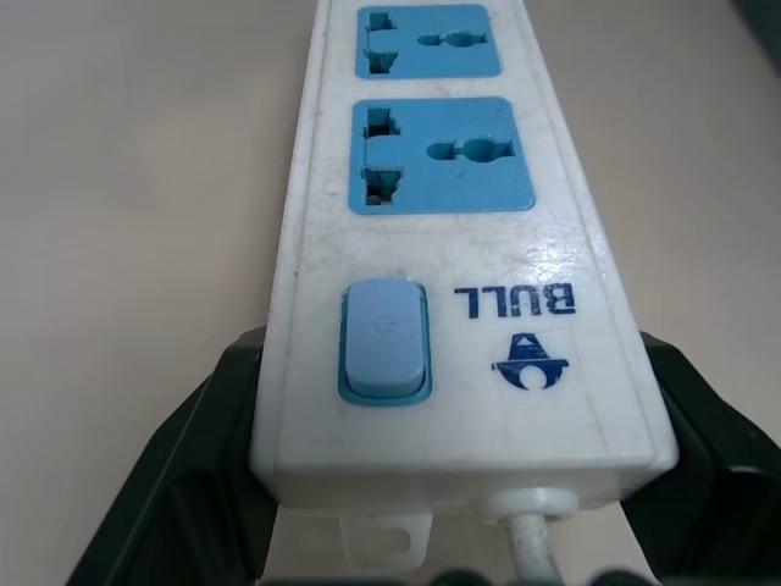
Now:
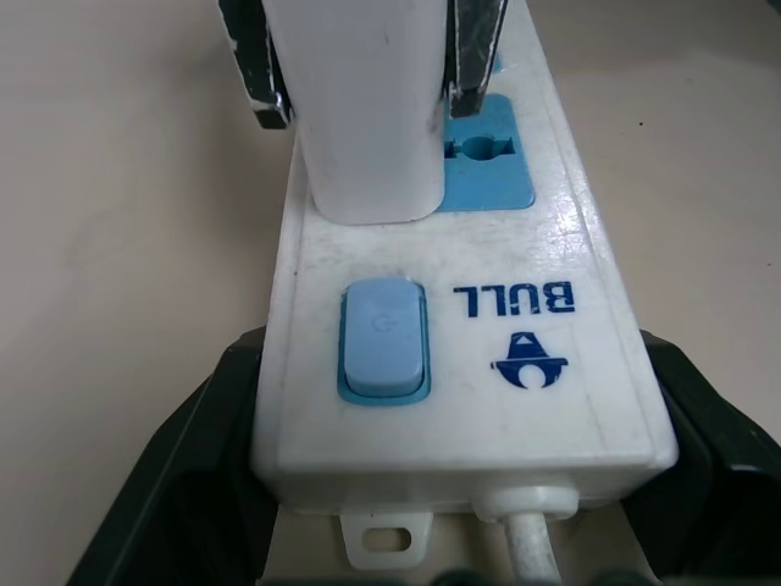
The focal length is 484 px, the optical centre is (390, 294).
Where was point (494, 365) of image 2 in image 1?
moved
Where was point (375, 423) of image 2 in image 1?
moved
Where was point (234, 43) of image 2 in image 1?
moved
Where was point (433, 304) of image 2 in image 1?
moved
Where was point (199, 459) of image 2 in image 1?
on the gripper
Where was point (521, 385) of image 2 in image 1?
moved
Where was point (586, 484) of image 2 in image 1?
on the gripper
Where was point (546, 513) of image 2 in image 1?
on the gripper
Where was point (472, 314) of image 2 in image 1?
moved
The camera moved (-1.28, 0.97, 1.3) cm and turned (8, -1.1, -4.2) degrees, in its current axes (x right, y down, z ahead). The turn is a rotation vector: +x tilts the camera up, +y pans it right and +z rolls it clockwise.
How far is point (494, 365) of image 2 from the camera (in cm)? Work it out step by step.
Match in image 1: it moved, so can't triangulate
Depth ≈ 6.9 cm
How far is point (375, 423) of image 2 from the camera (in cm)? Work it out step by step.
Match in image 1: it moved, so can't triangulate
Depth ≈ 6.5 cm
